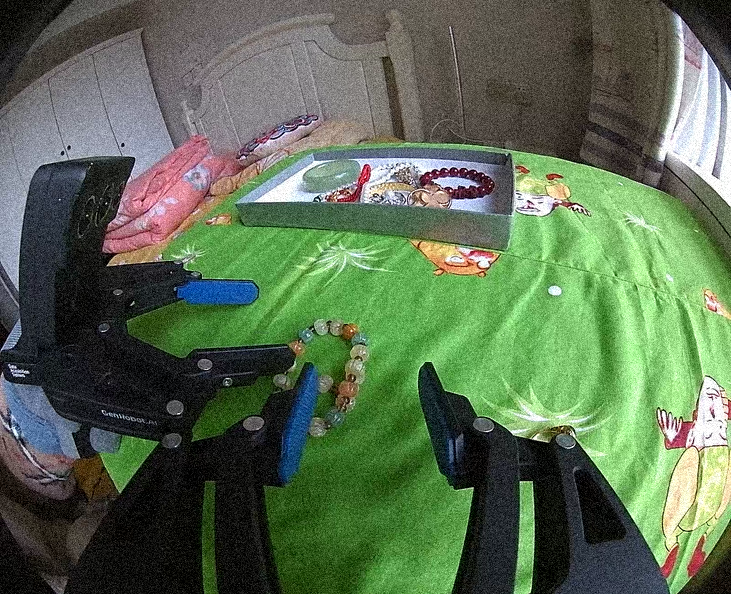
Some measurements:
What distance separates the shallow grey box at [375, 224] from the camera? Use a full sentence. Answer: In camera coordinates, the shallow grey box at [375, 224] has a depth of 23 centimeters.
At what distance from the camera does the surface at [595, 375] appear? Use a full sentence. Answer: Along the camera's viewing axis, the surface at [595, 375] is 12 centimeters out.
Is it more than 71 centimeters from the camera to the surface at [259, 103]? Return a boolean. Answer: true
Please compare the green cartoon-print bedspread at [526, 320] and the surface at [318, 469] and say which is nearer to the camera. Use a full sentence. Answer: From the camera's viewpoint, the closer of the green cartoon-print bedspread at [526, 320] and the surface at [318, 469] is the surface at [318, 469].
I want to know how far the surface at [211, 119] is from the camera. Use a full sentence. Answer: From where the picture was taken, the surface at [211, 119] is about 127 centimeters away.
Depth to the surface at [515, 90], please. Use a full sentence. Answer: The surface at [515, 90] lies at roughly 69 centimeters from the camera.
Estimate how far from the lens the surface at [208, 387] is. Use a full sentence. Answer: The distance from the camera to the surface at [208, 387] comes out to 11 centimeters.
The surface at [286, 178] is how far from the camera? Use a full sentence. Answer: In this image, the depth of the surface at [286, 178] is roughly 36 centimeters.
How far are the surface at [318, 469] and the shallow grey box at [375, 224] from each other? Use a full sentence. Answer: distance from the surface at [318, 469] to the shallow grey box at [375, 224] is roughly 19 centimeters
